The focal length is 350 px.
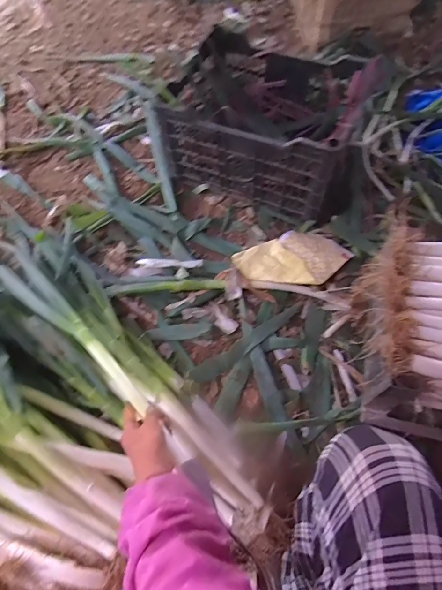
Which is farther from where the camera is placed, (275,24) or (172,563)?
(275,24)

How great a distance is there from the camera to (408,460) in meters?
0.343

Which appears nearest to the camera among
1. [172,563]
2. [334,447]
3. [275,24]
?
[172,563]

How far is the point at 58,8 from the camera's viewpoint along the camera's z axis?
153.5 centimetres

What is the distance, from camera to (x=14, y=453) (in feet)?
2.068

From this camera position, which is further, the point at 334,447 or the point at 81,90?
the point at 81,90

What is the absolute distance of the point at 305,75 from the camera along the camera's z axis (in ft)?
3.040

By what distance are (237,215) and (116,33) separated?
1138 mm

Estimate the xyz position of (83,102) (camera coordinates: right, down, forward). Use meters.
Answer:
(-0.482, -0.672, 1.218)

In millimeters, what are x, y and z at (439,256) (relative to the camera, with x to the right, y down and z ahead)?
(348, -61, 554)

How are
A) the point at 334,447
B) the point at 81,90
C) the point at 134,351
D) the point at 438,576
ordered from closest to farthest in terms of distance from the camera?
1. the point at 438,576
2. the point at 334,447
3. the point at 134,351
4. the point at 81,90

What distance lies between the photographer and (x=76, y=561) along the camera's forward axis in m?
0.540

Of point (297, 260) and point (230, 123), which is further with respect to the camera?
point (230, 123)

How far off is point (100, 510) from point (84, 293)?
1.480ft

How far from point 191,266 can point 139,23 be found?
1.242 metres

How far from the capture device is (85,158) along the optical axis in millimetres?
1080

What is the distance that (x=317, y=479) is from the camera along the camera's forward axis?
1.269 feet

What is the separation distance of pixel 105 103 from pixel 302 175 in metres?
0.802

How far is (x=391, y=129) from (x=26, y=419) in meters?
1.219

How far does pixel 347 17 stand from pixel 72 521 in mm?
1578

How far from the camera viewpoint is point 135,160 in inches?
42.30

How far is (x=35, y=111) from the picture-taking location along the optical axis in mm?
1206

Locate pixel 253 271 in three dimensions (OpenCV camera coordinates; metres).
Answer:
(0.082, -0.060, 0.888)
